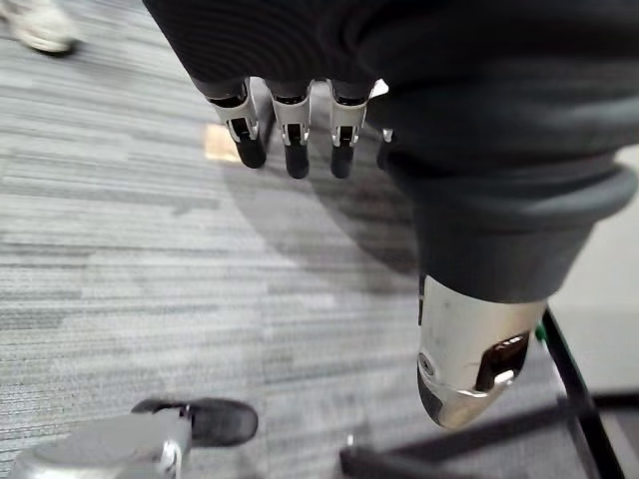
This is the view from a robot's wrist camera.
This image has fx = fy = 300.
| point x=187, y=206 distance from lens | 24.3 inches. |
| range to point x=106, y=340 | 19.1 inches. |
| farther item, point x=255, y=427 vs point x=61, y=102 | Point x=61, y=102. |
